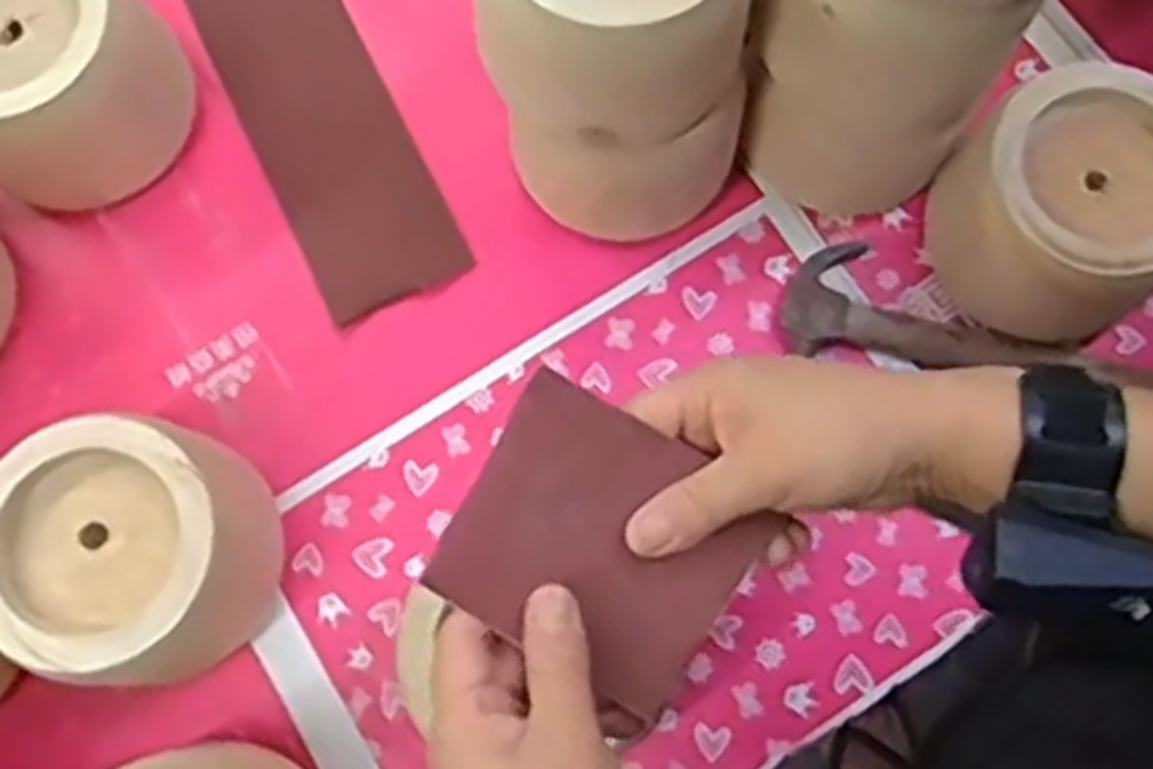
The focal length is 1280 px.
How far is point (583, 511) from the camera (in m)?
0.470
